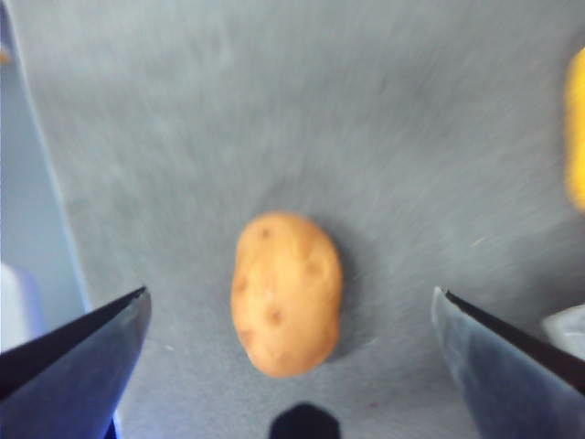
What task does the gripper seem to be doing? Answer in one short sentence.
It seems to be lining up to pick up the potato-like object.
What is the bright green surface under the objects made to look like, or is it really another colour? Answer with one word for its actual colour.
Grey
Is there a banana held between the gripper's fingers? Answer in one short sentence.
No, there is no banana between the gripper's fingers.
The potato @ 286,292 within 200 mm of the fingers' ends? True or false?
true
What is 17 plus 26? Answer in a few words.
It is 43.
